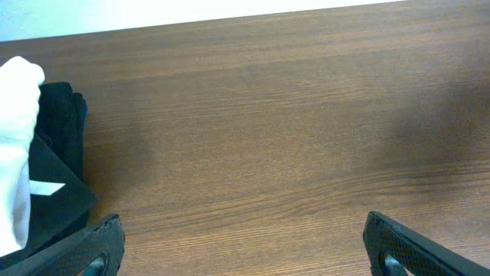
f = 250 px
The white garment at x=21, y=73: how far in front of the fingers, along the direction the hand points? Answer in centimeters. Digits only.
22.8
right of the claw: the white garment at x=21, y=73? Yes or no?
no
